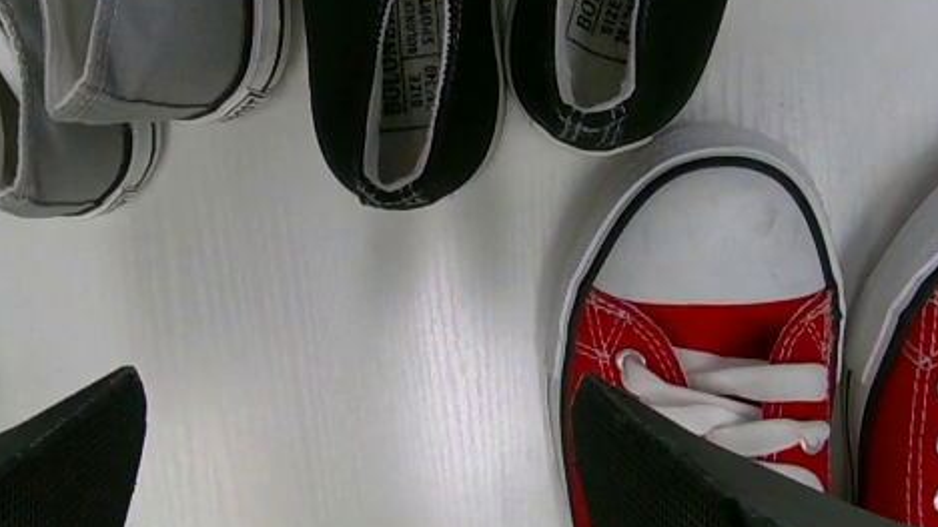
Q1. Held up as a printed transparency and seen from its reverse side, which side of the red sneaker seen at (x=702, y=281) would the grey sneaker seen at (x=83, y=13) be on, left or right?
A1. Right.

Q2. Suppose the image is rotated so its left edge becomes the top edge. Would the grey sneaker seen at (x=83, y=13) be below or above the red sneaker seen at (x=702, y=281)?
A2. Above.

